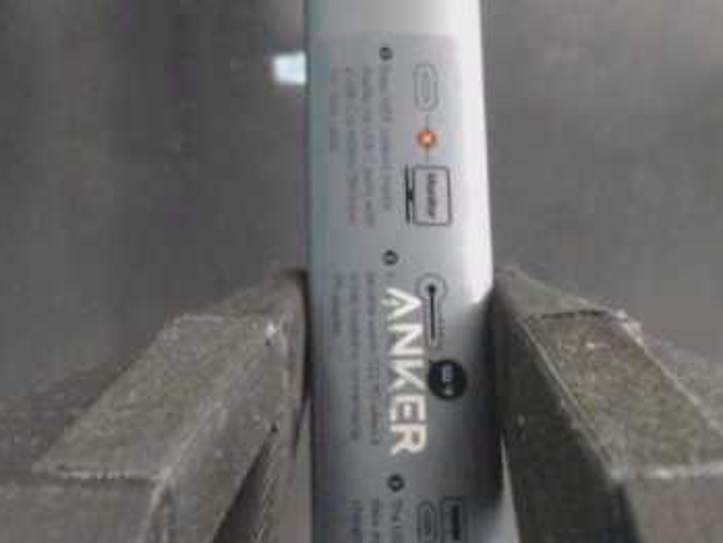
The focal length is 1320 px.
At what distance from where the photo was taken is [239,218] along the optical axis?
0.791 feet

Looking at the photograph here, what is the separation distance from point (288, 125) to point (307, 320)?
0.303ft

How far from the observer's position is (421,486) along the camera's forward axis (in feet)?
0.484

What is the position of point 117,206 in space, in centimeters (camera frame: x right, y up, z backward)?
(-4.4, 1.2, -24.0)

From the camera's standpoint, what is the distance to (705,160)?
0.250 metres

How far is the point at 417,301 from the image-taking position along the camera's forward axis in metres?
0.150

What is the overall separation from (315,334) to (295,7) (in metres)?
0.102

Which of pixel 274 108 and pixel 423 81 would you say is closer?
pixel 423 81

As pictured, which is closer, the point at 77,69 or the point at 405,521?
the point at 405,521

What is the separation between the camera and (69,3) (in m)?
0.239

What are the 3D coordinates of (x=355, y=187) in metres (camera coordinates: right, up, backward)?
(-0.001, 0.010, -0.153)

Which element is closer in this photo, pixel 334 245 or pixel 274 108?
pixel 334 245

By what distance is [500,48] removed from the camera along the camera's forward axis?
9.81 inches

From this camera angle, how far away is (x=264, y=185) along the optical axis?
241 mm

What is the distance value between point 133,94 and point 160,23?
0.045 feet

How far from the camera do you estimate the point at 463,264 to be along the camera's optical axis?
0.498 feet

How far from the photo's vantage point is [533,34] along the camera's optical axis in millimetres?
249

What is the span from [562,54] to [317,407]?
0.398 feet

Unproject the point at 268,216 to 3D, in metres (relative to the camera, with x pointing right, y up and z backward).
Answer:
(-0.017, 0.010, -0.241)

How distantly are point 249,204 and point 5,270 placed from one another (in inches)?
1.79

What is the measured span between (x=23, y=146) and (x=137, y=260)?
0.095 ft
